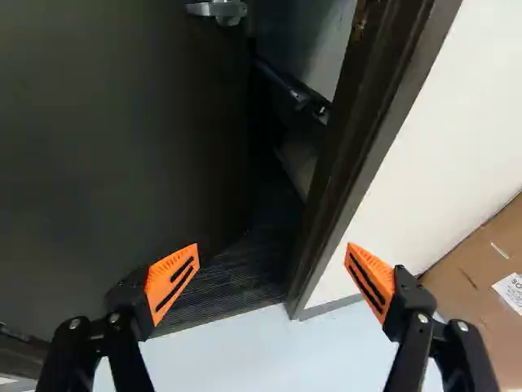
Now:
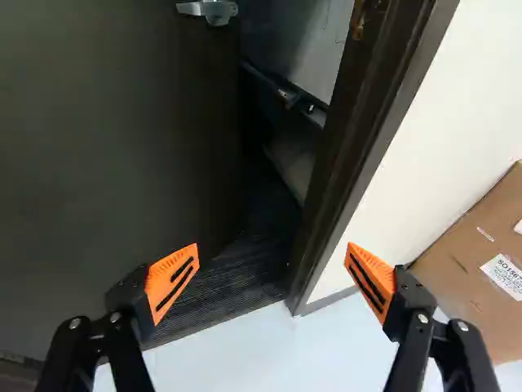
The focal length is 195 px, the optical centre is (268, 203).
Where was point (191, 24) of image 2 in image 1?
[200, 24]
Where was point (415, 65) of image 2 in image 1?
[415, 66]
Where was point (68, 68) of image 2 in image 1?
[81, 64]
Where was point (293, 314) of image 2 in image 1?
[291, 317]
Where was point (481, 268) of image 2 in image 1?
[493, 286]
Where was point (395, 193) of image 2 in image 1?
[399, 200]
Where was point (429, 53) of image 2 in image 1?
[430, 53]
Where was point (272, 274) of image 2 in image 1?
[273, 276]
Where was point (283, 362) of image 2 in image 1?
[277, 364]
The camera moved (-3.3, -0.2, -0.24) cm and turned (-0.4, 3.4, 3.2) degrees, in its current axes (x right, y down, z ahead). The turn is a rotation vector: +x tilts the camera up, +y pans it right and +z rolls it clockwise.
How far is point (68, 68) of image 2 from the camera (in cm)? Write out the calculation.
Match in image 1: (81, 64)
Lens distortion: too large to triangulate
Depth by eye: about 35.1 cm
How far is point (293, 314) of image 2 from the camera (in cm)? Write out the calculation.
Match in image 1: (291, 317)
Lens distortion: small
Without the rotation = (291, 317) rotated by (0.4, -3.4, -3.2) degrees = (285, 313)
Shift in x = 285 - 293 = -8 px, too small to triangulate
Depth by eye: about 88.0 cm
